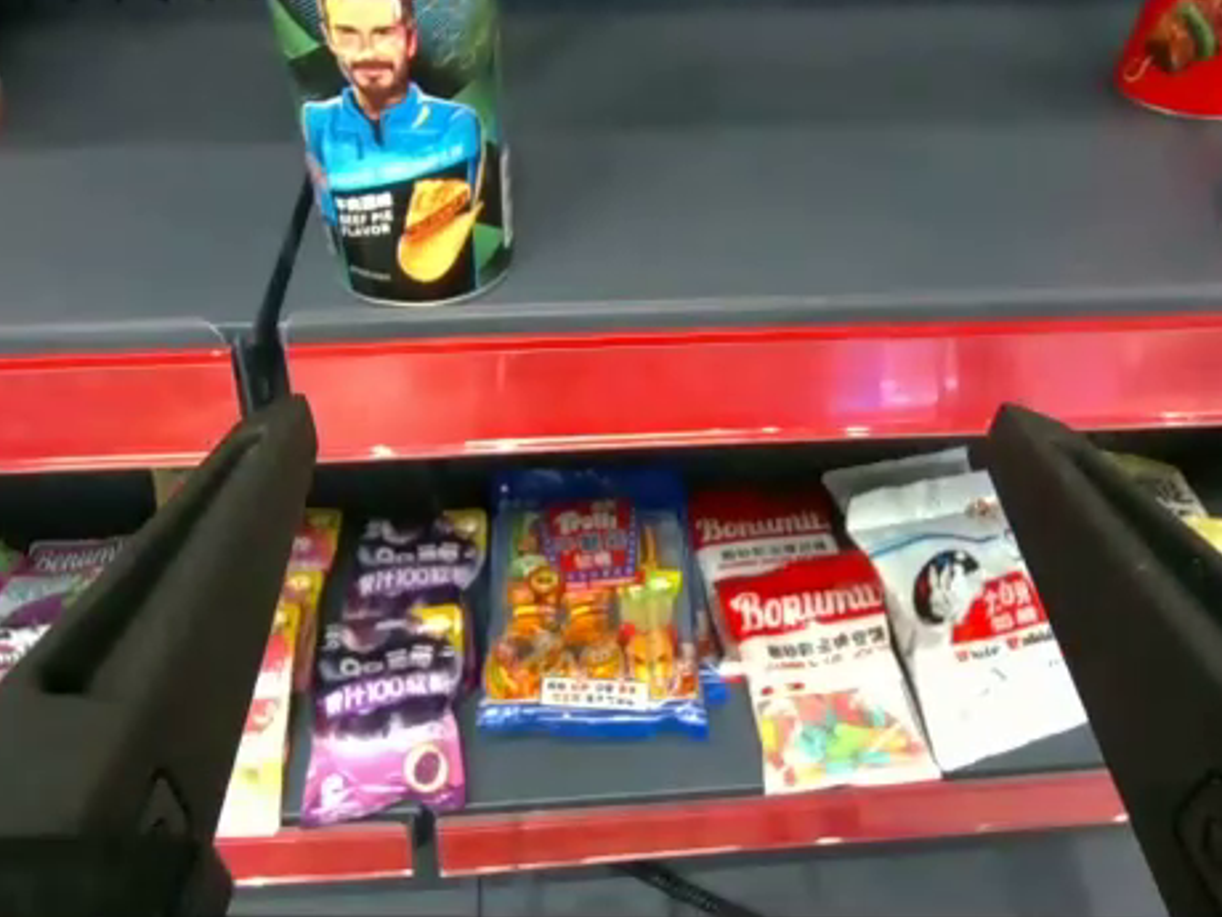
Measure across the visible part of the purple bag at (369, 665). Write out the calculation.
True span ~ 10.8 cm
Edges: (317, 661), (462, 674)
Span in pixels = sqrt((462 - 317)**2 + (674 - 661)**2) = 146 px
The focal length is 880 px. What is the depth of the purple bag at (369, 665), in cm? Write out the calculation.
Depth = focal length * true span / span in pixels = 880 * 10.8 / 146 = 65.1 cm
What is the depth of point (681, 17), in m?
0.483
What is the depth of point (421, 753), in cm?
59.0
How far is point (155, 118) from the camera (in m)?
0.395
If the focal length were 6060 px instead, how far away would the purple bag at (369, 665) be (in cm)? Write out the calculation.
Depth = focal length * true span / span in pixels = 6060 * 10.8 / 146 = 448.3 cm
